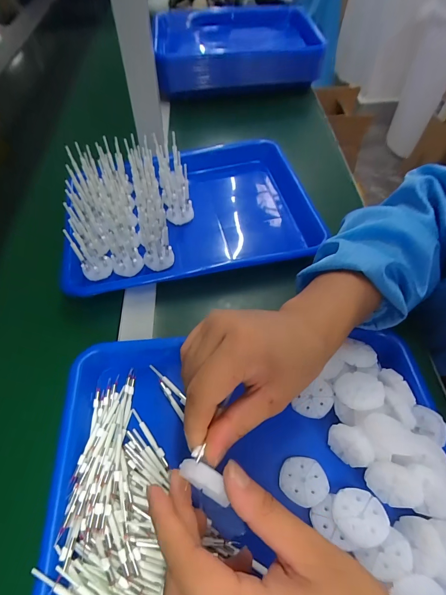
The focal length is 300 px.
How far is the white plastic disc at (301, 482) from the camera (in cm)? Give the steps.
Endpoints: (304, 457), (304, 508)
Actual span ≈ 4.3 cm
Apparent span = 508 − 457 = 51 px
Distance = focal length × actual span ÷ apparent span = 300 × 4.3 ÷ 51 = 25.3 cm
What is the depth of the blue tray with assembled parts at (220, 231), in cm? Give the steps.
Endpoints: (61, 272), (324, 224)
Actual span ≈ 36.4 cm
Apparent span = √((324 − 61)² + (272 − 224)²) = 267 px
Distance = focal length × actual span ÷ apparent span = 300 × 36.4 ÷ 267 = 40.9 cm
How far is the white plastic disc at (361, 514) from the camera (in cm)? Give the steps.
Endpoints: (360, 488), (360, 548)
Actual span ≈ 4.6 cm
Apparent span = 548 − 488 = 60 px
Distance = focal length × actual span ÷ apparent span = 300 × 4.6 ÷ 60 = 23.0 cm
